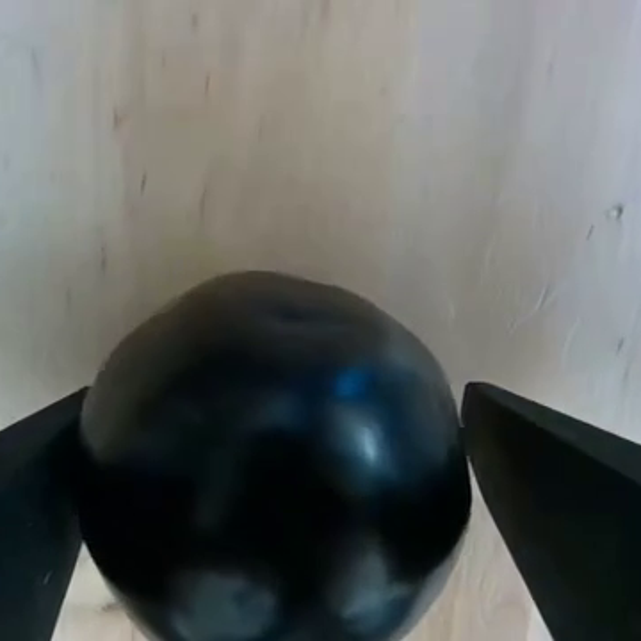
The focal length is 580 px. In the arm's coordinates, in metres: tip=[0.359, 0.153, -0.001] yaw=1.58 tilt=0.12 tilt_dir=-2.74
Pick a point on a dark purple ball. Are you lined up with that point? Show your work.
Dark purple ball: pixel (275, 462)
Spot straight below the gripper: (299, 416)
Gap right in the picture ≈ -0.005 m
Gap up in the picture ≈ 0.011 m, ignoring height (the point only appears below the landing spot because of the viewpoint)
Picture right, in the arm's axes = (cos(yaw), sin(yaw)) = (cos(1.58), sin(1.58)) = (-0.009, 1.000)
Picture up, in the arm's axes = (-sin(yaw), cos(yaw)) = (-1.000, -0.009)
Move = gap right · picture right + gap up · picture up = -0.005 · (-0.009, 1.000) + 0.011 · (-1.000, -0.009) = (-0.011, -0.005) m
New position = tip + move = (0.359, 0.153) + (-0.011, -0.005) = (0.348, 0.148) m
Distance to move = √((-0.011)² + (-0.005)²) = 0.012 m
Lined up (within 0.02 m)? 0.012 < 0.02, so yes
